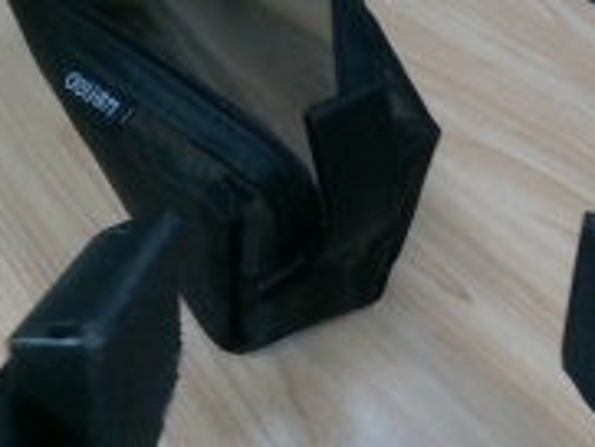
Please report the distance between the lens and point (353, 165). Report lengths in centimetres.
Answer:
15.5
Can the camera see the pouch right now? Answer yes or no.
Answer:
yes
